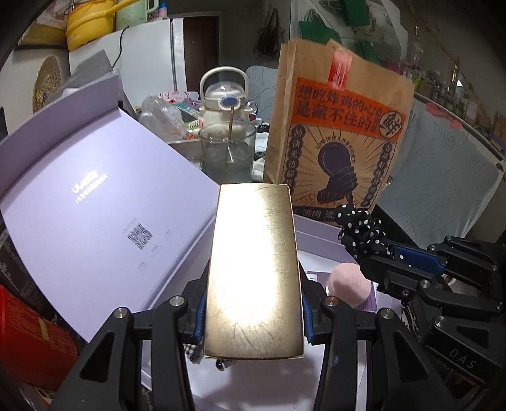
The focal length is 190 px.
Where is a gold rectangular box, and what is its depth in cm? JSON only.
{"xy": [253, 311], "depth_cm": 7.8}
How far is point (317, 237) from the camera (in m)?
0.22
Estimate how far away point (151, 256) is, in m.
0.15
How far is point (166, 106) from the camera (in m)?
0.28
